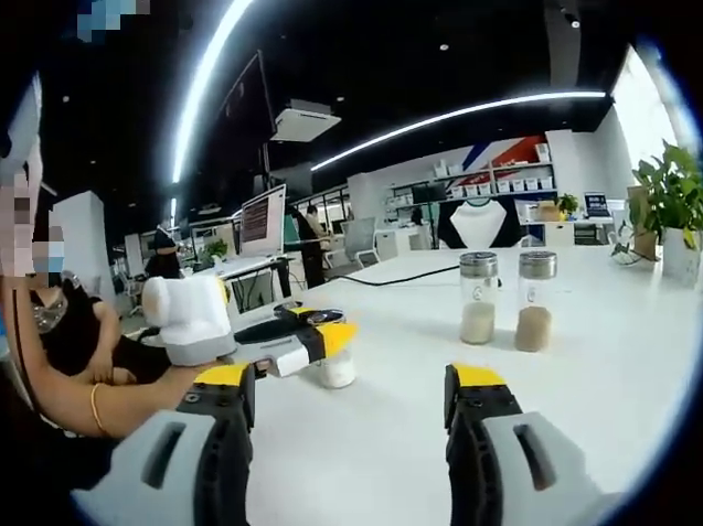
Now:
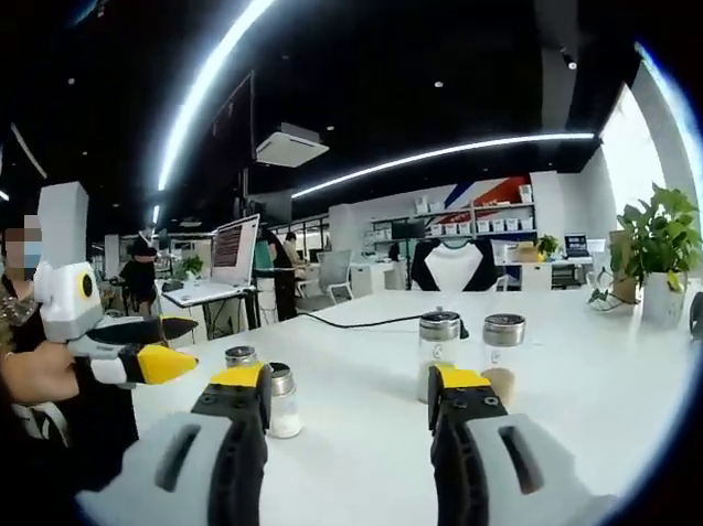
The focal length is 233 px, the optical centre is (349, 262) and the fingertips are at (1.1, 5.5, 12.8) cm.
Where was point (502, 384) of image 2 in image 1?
[539, 322]
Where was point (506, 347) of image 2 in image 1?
[540, 281]
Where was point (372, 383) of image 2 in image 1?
[415, 330]
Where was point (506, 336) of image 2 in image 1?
[540, 269]
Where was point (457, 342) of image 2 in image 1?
[495, 284]
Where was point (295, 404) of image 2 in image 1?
[348, 351]
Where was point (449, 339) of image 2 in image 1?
[488, 277]
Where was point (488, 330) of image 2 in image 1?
[524, 264]
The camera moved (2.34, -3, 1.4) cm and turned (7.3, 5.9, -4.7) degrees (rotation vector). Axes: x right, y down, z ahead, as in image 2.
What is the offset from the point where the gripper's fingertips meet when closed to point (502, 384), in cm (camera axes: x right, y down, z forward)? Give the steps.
Match in image 1: (539, 322)
Lens distortion: too large to triangulate
Depth by eye ≈ 20.2 cm
Right of the camera ≈ 18.1 cm
Down from the camera ≈ 14.4 cm
From the fingertips = (right, down, depth) - fingertips = (18.1, 14.4, 20.2) - (1.1, 5.5, 12.8) = (17.0, 8.9, 7.4) cm
If I closed now, would that point be between the fingertips? no
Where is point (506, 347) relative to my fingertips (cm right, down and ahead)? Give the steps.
Match in image 1: (540, 281)
Lens distortion: too large to triangulate
Depth by eye ≈ 20.0 cm
Right of the camera ≈ 17.2 cm
Down from the camera ≈ 9.4 cm
From the fingertips = (right, down, depth) - fingertips = (17.2, 9.4, 20.0) - (1.1, 5.5, 12.8) = (16.1, 3.9, 7.2) cm
If I closed now, would that point be between the fingertips? no
